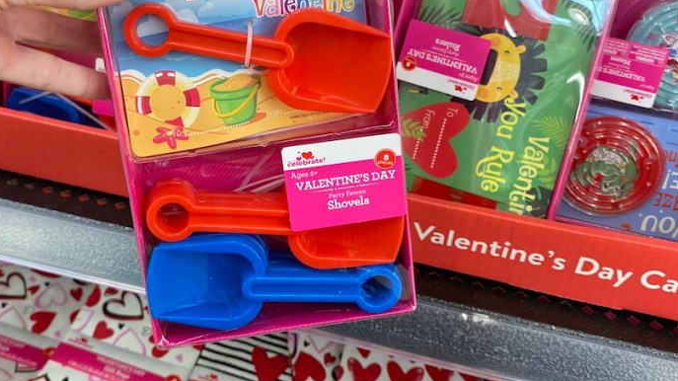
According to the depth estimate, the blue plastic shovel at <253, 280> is 40 cm from the camera.
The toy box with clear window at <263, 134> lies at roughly 42 cm from the camera.
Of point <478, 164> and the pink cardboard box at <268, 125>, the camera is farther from point <478, 164>.
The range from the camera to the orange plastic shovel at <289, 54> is 41 cm.
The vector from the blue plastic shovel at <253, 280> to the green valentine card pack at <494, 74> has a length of 17 cm.
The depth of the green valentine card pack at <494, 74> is 48 cm.
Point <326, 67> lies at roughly 42 cm from the camera.
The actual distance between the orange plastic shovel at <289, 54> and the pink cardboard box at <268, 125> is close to 3 cm.
